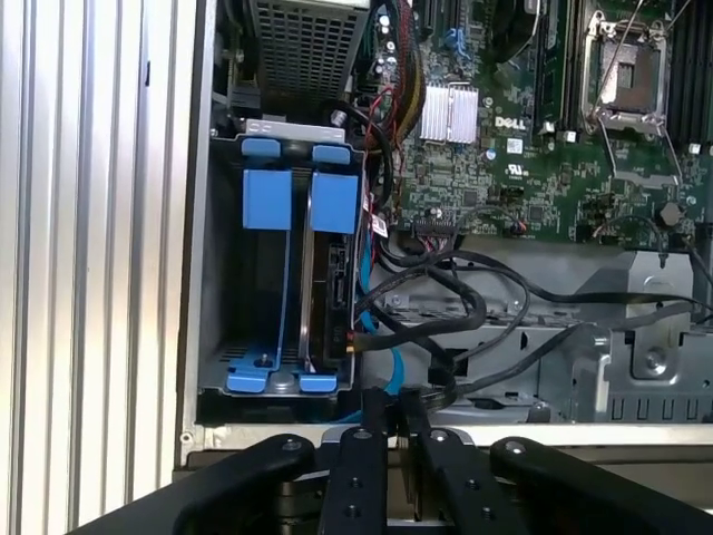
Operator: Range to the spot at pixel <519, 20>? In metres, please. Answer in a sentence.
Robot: The camera is separated from the spot at pixel <519, 20> by 0.29 metres.
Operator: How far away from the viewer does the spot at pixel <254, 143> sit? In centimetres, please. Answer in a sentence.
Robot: In this image, the depth of the spot at pixel <254, 143> is roughly 19 centimetres.
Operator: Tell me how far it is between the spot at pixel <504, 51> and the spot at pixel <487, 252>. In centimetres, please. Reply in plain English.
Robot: Straight-line distance, the spot at pixel <504, 51> to the spot at pixel <487, 252>: 15 centimetres.
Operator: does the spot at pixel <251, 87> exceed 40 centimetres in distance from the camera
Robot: No.
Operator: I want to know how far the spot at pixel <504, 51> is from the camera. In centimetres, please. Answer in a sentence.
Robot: The distance between the lens and the spot at pixel <504, 51> is 32 centimetres.
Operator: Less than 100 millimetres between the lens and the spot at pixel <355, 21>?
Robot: No.
